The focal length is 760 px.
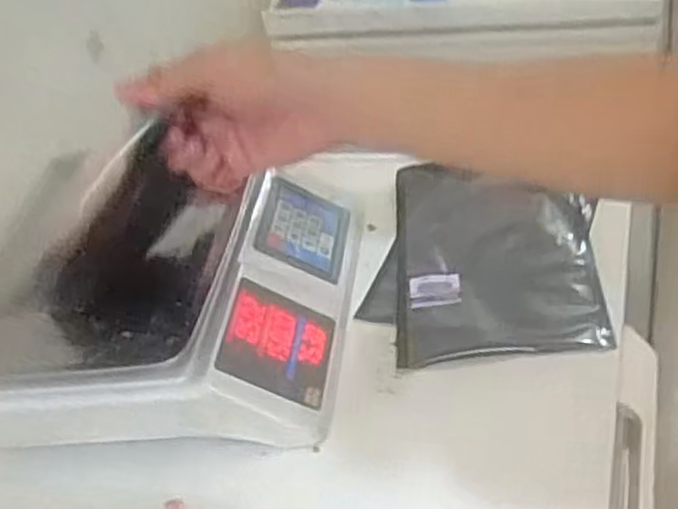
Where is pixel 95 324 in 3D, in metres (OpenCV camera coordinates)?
(-0.204, 0.063, 0.698)

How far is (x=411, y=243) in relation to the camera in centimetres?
81.7

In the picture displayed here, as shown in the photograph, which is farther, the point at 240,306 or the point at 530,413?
the point at 240,306

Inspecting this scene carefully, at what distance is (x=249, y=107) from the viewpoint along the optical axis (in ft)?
1.688

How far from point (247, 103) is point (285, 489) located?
0.317m

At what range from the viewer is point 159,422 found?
26.03 inches

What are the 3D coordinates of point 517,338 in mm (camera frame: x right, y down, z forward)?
(168, 79, 697)

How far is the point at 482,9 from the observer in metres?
1.209

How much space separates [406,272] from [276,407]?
8.44 inches

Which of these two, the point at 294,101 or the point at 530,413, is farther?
the point at 530,413

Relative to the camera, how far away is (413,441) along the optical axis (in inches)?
25.60

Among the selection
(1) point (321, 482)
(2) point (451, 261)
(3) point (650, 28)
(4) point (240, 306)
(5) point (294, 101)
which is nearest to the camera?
(5) point (294, 101)

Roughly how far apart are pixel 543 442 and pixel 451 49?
820 mm

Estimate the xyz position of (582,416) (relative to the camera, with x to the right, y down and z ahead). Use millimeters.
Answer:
(211, 140, 628)

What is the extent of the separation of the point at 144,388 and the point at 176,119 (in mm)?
240

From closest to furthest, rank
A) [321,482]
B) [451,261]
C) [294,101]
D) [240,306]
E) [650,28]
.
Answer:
[294,101] → [321,482] → [240,306] → [451,261] → [650,28]

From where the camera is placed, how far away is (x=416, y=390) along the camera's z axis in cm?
68.6

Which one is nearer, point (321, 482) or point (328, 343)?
point (321, 482)

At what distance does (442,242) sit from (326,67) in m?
0.343

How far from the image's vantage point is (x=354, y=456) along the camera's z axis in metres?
0.648

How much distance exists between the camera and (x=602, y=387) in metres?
0.642

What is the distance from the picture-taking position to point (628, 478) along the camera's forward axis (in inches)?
22.79

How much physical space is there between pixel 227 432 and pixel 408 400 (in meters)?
0.158
